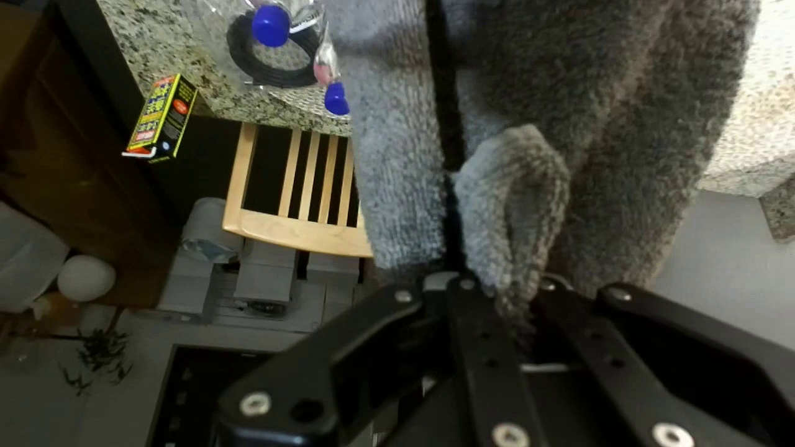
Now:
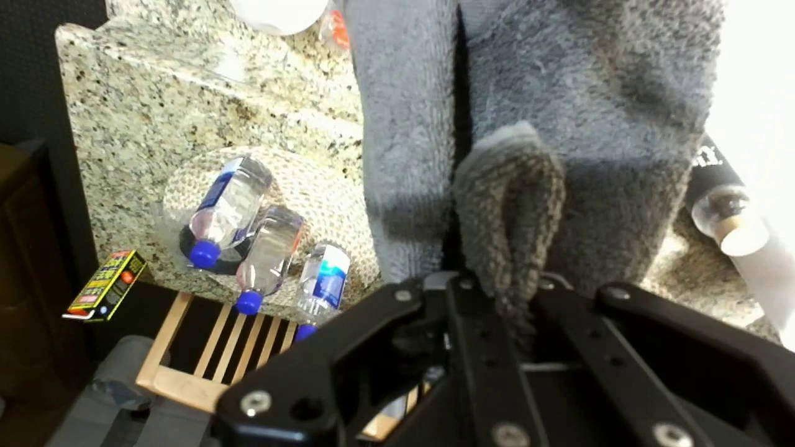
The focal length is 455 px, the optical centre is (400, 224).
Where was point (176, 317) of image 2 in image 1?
[244, 159]
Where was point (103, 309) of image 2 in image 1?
[165, 145]
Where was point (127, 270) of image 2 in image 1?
[177, 99]
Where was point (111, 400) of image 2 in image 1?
[203, 256]
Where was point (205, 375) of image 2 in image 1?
[290, 214]
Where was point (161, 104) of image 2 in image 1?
out of view
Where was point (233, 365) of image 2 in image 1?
[315, 201]
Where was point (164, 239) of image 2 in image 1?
[210, 53]
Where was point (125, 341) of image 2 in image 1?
[200, 203]
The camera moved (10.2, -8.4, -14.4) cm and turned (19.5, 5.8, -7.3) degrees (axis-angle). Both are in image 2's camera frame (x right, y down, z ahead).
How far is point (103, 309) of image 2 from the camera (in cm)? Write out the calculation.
Match in image 1: (165, 145)
Lens distortion: small
Corrected for the turn = (165, 145) rotated by (-19.5, -5.8, 7.3) degrees = (109, 267)
Parallax in y = 267 - 309 = -42 px
Pixels from centre = 267 - 224 = 43 px
Depth = (focal length * move down - pixels from centre * move ahead) / parallax = (455 * (-8.4) - 43 * (-14.4)) / (-42) = (-3822 - (-619.2)) / (-42) = -3202.8 / (-42) = 76.3 cm
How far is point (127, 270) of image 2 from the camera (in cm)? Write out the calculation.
Match in image 1: (177, 99)
Lens distortion: small
Corrected for the turn = (177, 99) rotated by (-19.5, -5.8, 7.3) degrees = (137, 224)
Parallax in y = 224 - 270 = -46 px
Pixels from centre = 224 - 224 = 0 px
Depth = (focal length * move down - pixels from centre * move ahead) / parallax = (455 * (-8.4) - 0 * (-14.4)) / (-46) = (-3822 - 0) / (-46) = -3822 / (-46) = 83.1 cm
